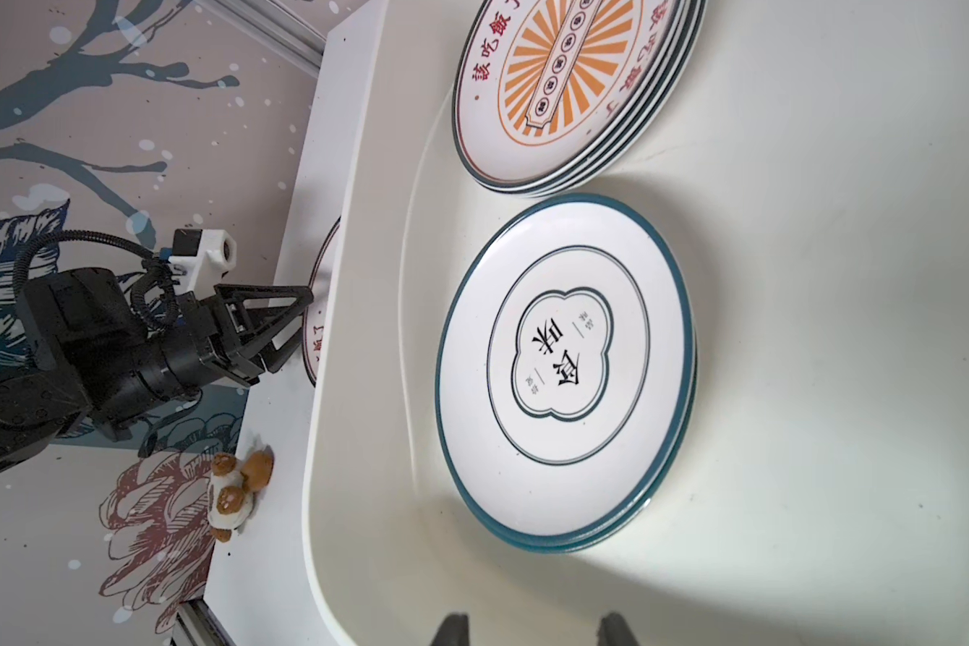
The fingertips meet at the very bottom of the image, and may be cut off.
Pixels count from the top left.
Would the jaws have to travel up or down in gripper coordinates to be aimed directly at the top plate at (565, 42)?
up

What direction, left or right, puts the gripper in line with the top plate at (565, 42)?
right

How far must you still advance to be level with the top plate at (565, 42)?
11.6 in

